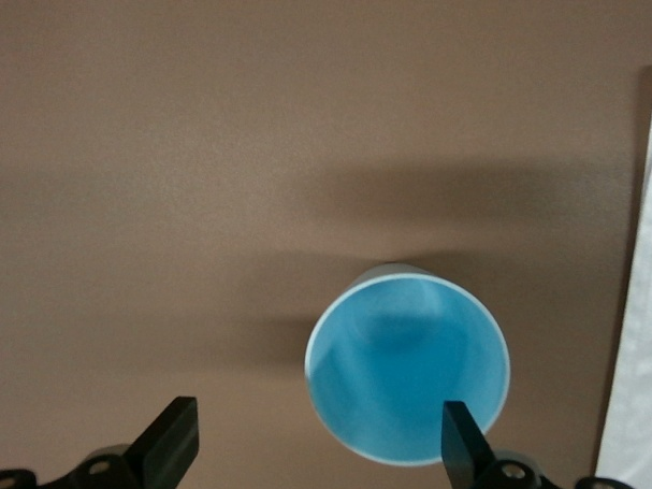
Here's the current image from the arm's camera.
Sweeping right in the camera image, does the gripper travel away from or toward the blue cup at (406, 343)?
[A] away from
[B] toward
=> [B]
Which side of the photo is the cloth at (642, 451) on, right or left?
[A] left
[B] right
=> [B]
